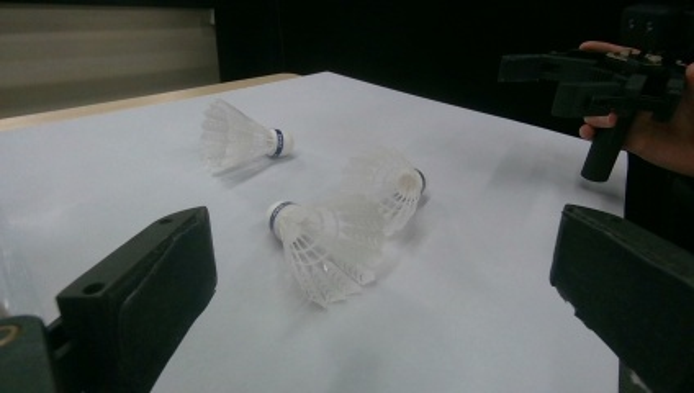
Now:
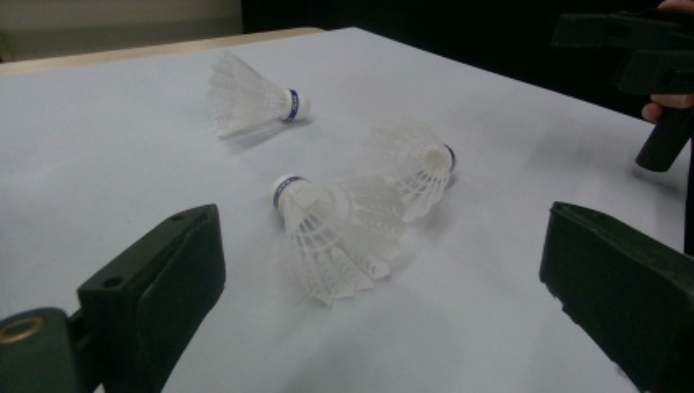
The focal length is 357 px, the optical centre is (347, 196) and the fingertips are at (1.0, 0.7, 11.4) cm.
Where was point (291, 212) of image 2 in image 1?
[287, 228]
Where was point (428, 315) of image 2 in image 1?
[411, 311]
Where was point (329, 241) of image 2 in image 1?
[321, 256]
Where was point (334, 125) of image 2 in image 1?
[316, 158]
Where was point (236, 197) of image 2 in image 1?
[234, 224]
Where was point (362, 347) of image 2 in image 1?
[357, 341]
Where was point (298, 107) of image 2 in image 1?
[283, 144]
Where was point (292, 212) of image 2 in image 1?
[288, 228]
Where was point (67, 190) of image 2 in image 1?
[79, 228]
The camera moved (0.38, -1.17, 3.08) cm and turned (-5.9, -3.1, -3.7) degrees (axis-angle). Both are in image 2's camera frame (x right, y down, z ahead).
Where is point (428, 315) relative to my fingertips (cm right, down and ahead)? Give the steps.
In image 1: (411, 311)
Lens distortion: small
With the camera's turn undone = (411, 311) rotated by (5.9, 3.1, 3.7) degrees = (423, 277)
Disparity in y = 277 - 315 = -38 px
Pixels from centre = 277 - 196 = 81 px
Depth = (focal length * move down - pixels from centre * move ahead) / disparity = (357 * (-1.17) - 81 * 3.08) / (-38) = (-417.69 - 249.48) / (-38) = -667.17 / (-38) = 17.6 cm
Right of the camera = (x - centre x) * depth / focal length = (428 - 347) * 17.6 / 357 = 4.0 cm
Down from the camera = (y - centre y) * depth / focal length = (315 - 196) * 17.6 / 357 = 5.9 cm
From the fingertips = (right, down, depth) - fingertips = (4.0, 5.9, 17.6) - (1.0, 0.7, 11.4) = (3.0, 5.2, 6.2) cm
Between the fingers? no
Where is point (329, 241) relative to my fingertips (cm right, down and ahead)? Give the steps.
In image 1: (321, 256)
Lens distortion: small
With the camera's turn undone = (321, 256) rotated by (5.9, 3.1, 3.7) degrees = (338, 217)
Disparity in y = 217 - 241 = -24 px
Pixels from centre = 217 - 196 = 21 px
Depth = (focal length * move down - pixels from centre * move ahead) / disparity = (357 * (-1.17) - 21 * 3.08) / (-24) = (-417.69 - 64.68) / (-24) = -482.37 / (-24) = 20.1 cm
Right of the camera = (x - centre x) * depth / focal length = (329 - 347) * 20.1 / 357 = -1.0 cm
Down from the camera = (y - centre y) * depth / focal length = (241 - 196) * 20.1 / 357 = 2.5 cm
From the fingertips = (right, down, depth) - fingertips = (-1.0, 2.5, 20.1) - (1.0, 0.7, 11.4) = (-2.0, 1.8, 8.7) cm
Between the fingers? no
